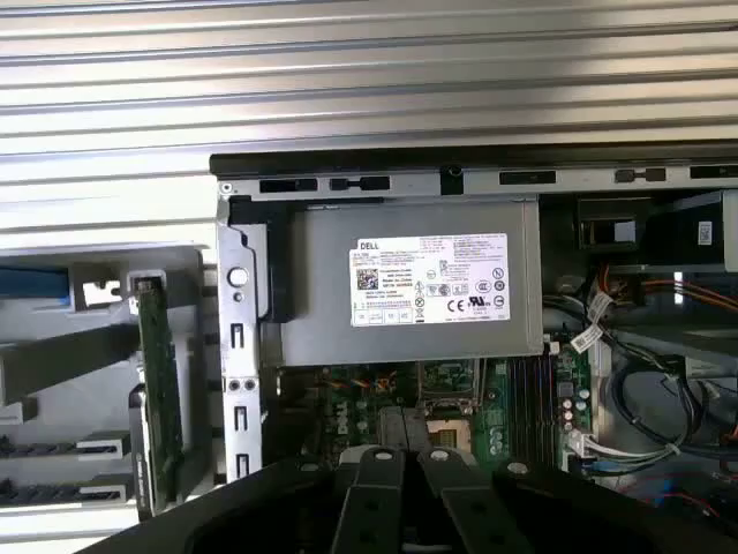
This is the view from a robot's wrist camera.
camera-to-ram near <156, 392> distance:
12.2 in
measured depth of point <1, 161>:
14.7 in
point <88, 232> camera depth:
14.7 in
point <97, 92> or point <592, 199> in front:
Point <592, 199>
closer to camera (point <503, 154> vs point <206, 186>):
Point <503, 154>
